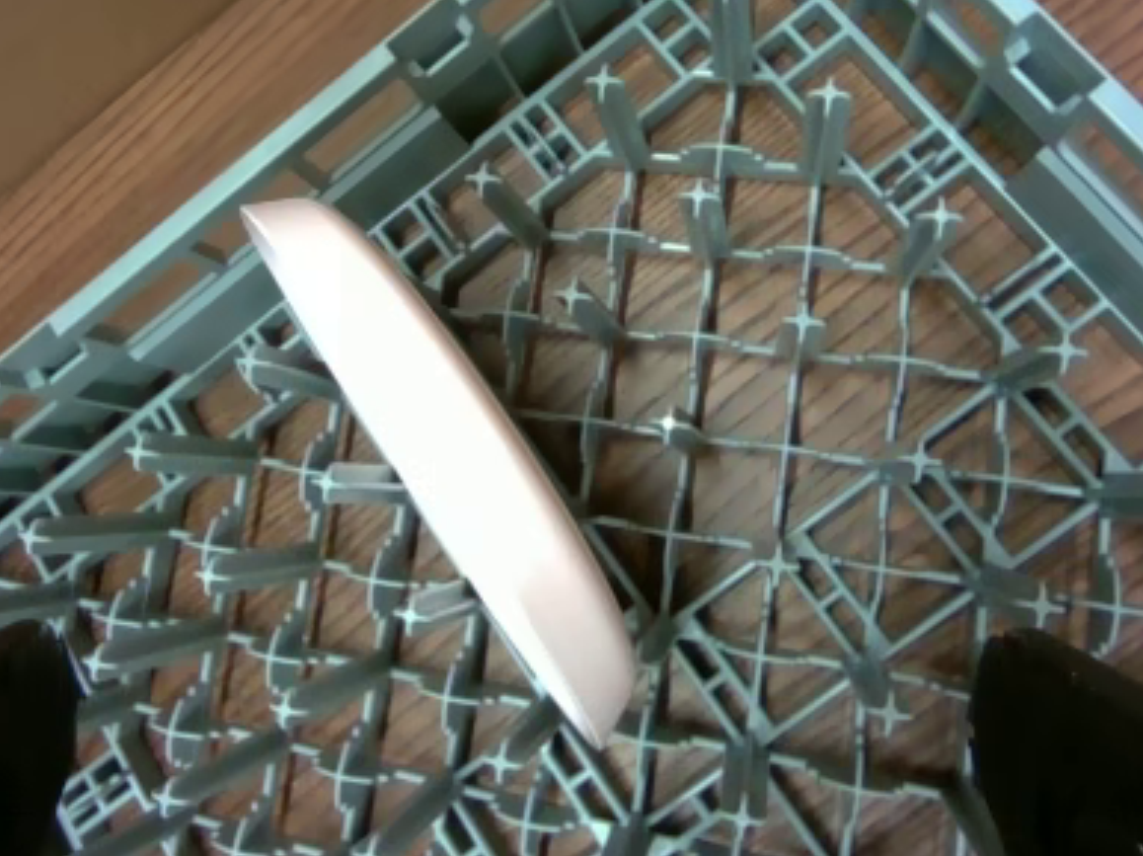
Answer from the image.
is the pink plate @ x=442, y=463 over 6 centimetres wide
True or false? false
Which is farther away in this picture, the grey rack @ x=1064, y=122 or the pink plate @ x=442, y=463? the grey rack
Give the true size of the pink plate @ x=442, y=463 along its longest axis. 14.7 centimetres
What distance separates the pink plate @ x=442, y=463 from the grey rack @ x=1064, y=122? 22.7 centimetres
